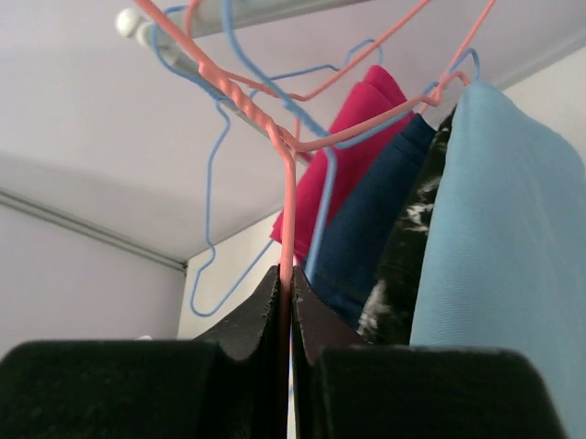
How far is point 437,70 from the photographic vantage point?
0.600 metres

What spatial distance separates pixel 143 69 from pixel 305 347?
63.6cm

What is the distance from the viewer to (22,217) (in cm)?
85.3

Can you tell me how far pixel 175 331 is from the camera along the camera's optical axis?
1.046m

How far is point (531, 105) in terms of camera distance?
1.838ft

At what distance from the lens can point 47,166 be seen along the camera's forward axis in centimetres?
76.6

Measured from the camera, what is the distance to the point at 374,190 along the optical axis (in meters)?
0.357

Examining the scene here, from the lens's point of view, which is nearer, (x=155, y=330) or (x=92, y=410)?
(x=92, y=410)

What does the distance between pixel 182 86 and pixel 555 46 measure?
0.607m

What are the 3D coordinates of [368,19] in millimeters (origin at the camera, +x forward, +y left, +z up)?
(530, -113, 303)

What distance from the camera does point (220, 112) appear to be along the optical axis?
0.661m

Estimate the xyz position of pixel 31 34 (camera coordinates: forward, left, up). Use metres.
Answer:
(0.532, 0.392, 0.283)

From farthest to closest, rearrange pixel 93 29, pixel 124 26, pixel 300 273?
pixel 93 29 → pixel 124 26 → pixel 300 273

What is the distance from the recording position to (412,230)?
0.289 metres

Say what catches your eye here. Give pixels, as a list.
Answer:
- pink hanger [288,210]
- sky-blue trousers [494,238]

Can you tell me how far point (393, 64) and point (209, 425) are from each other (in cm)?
64.8

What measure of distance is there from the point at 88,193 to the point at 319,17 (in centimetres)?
65.6

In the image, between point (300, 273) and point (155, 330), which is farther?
point (155, 330)
